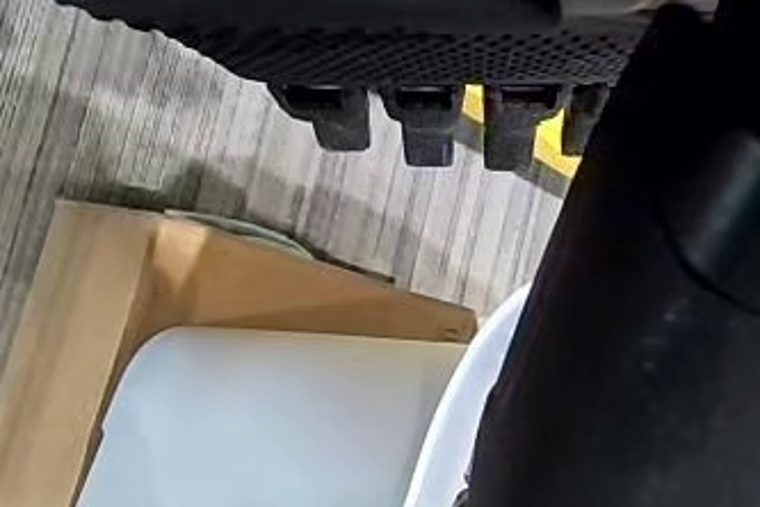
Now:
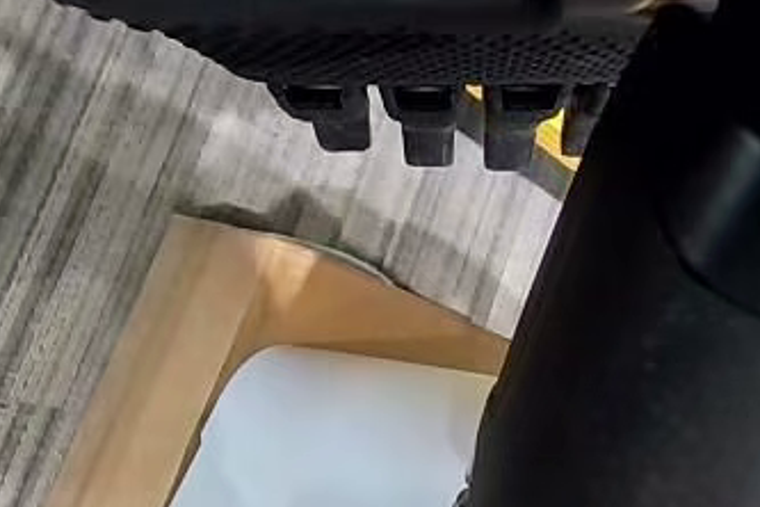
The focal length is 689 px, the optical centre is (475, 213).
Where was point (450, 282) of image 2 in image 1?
[369, 243]
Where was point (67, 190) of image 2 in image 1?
out of view
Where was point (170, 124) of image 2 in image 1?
[40, 103]
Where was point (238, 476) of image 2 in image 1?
[143, 460]
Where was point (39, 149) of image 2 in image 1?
out of view
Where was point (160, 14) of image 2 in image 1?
on the gripper
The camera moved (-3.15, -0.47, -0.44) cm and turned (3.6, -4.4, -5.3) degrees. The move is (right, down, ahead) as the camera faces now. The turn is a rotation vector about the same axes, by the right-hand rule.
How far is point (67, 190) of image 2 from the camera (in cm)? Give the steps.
In image 1: out of view, so can't triangulate
Depth: about 49.3 cm
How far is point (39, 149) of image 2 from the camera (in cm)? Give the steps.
In image 1: out of view, so can't triangulate
Depth: about 48.2 cm
